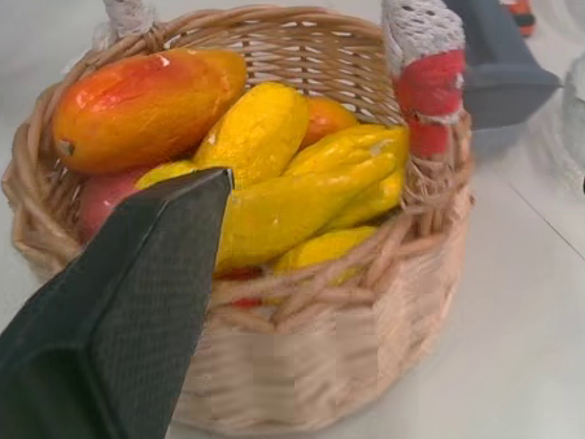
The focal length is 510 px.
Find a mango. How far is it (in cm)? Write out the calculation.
Location: (139, 112)
Endpoints: (52, 127), (239, 94)
Size in the image = √((239 - 52)² + (127 - 94)²) = 190 px
Physical size ≈ 7.9 cm
Depth = focal length · physical size / size in the image = 510 · 7.9 / 190 = 21.2 cm
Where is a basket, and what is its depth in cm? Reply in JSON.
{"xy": [292, 365], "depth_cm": 17.5}
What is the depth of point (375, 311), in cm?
16.9
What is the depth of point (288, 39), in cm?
29.8
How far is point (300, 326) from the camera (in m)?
0.16
